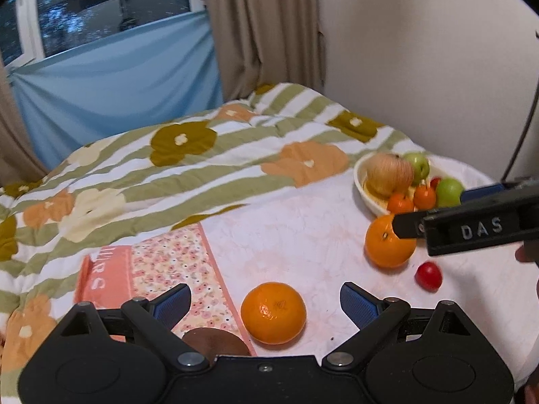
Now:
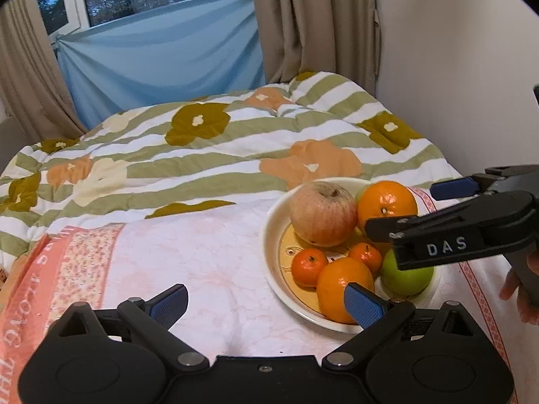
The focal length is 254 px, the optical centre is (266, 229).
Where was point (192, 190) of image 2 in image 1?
[207, 200]
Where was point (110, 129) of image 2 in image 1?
[79, 163]
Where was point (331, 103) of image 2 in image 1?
[295, 110]
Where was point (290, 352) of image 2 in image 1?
[419, 263]
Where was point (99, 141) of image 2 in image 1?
[70, 177]
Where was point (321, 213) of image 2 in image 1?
[400, 167]
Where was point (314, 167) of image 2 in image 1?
[310, 163]
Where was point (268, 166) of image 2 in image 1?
[270, 168]
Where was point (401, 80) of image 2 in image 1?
[348, 82]
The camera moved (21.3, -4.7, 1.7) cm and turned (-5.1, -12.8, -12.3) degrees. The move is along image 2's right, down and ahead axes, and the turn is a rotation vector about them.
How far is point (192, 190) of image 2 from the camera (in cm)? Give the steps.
In image 1: (207, 200)
Lens distortion: small
Without the rotation = (207, 200) rotated by (5.1, 12.8, 12.3) degrees = (274, 172)
Parallax in x = 274 - 192 = 82 px
Pixels from centre = 274 - 266 = 8 px
Depth = (focal length * move right - pixels from centre * move ahead) / parallax = (254 * 21.3 - 8 * 1.7) / 82 = (5410.2 - 13.6) / 82 = 5396.6 / 82 = 65.8 cm
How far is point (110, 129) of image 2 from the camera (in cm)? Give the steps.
In image 1: (79, 163)
Lens distortion: too large to triangulate
Estimated depth ~ 98.5 cm
